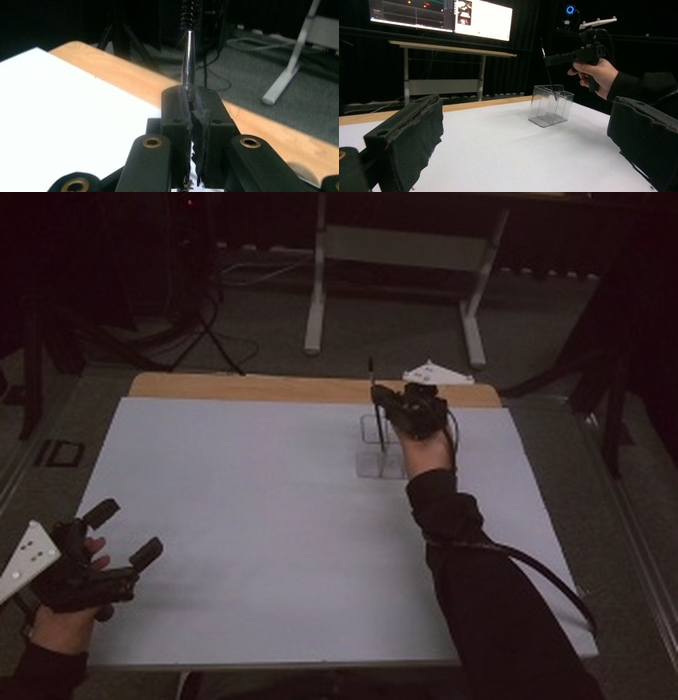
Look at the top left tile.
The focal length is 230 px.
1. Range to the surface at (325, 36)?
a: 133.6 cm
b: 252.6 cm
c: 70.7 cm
a
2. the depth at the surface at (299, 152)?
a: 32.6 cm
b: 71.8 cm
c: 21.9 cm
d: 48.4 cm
a
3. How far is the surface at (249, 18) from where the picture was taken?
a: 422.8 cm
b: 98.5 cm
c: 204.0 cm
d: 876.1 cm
c
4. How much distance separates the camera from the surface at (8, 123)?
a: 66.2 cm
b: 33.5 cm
b
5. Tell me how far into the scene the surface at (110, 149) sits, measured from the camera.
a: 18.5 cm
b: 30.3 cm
b
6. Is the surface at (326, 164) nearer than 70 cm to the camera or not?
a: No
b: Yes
b
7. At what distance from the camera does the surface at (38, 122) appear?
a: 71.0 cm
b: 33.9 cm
b
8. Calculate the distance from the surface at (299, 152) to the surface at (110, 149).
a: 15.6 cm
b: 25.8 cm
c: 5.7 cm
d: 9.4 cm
b
